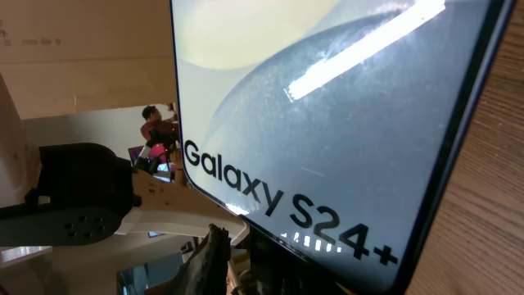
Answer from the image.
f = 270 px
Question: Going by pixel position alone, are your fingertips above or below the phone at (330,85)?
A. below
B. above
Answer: A.

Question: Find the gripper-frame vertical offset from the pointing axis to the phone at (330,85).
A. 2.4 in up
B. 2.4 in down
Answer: A.

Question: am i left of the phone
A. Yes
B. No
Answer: A.

